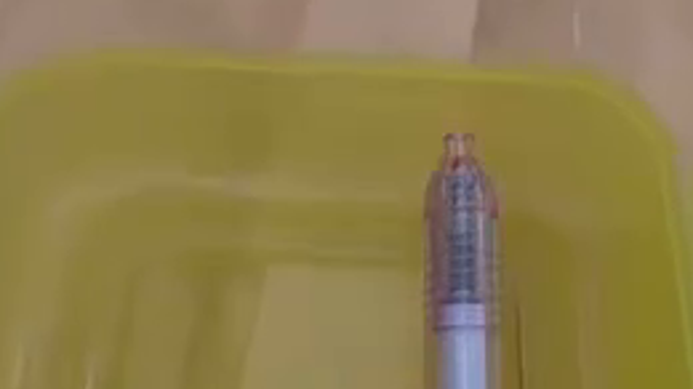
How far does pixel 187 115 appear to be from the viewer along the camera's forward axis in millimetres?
217

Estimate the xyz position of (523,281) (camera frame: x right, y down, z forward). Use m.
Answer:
(0.039, 0.019, 0.190)

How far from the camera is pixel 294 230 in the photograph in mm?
200

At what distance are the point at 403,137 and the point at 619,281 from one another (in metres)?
0.061

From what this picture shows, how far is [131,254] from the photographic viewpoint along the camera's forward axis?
198mm

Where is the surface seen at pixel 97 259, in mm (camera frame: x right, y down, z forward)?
(-56, 15, 197)

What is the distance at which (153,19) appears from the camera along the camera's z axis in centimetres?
23.5

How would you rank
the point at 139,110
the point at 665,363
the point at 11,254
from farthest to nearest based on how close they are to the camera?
the point at 139,110, the point at 11,254, the point at 665,363

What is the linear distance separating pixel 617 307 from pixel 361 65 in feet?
0.289

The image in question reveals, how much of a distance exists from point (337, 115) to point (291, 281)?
0.045m

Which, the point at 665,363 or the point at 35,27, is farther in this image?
the point at 35,27

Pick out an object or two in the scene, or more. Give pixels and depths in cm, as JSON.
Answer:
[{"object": "pen", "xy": [462, 310], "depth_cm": 11.0}]

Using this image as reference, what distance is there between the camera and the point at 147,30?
0.233 meters

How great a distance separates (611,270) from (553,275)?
1.3 centimetres

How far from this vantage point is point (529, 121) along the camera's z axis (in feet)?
0.697

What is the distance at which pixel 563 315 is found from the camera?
0.607 feet

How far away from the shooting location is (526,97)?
216 millimetres

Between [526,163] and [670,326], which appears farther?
[526,163]
